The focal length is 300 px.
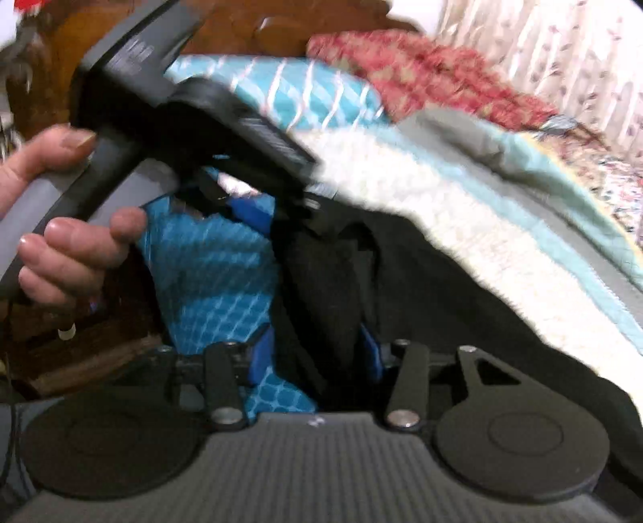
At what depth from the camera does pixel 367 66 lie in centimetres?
77.4

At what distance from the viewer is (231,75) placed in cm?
64.6

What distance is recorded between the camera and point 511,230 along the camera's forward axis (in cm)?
47.5

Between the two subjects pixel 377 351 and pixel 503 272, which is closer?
pixel 377 351

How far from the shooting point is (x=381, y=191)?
505 mm

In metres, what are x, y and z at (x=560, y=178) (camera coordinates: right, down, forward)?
(0.565, -0.185, 0.500)

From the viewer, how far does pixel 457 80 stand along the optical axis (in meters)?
0.814

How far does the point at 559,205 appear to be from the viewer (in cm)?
49.1

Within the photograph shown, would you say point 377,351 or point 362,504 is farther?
point 377,351

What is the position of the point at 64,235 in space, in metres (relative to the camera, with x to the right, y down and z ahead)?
(-0.115, -0.011, 0.103)

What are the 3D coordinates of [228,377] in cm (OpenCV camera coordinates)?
(-2.2, 3.1, 7.2)

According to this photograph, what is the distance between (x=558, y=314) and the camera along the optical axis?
0.316m

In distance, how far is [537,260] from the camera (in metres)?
0.408

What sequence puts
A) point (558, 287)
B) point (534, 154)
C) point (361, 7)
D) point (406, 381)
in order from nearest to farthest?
1. point (406, 381)
2. point (558, 287)
3. point (534, 154)
4. point (361, 7)

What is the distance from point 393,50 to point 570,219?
0.824 m

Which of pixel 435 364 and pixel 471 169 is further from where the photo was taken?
pixel 471 169

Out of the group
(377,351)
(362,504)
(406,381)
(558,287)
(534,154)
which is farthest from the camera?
(534,154)

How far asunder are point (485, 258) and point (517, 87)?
1173 mm

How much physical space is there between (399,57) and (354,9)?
26.4 cm

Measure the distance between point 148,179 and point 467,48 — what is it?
5.177ft

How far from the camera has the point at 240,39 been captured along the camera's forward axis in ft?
2.484

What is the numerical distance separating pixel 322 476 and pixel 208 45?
3.413ft

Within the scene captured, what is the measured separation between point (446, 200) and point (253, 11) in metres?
0.848
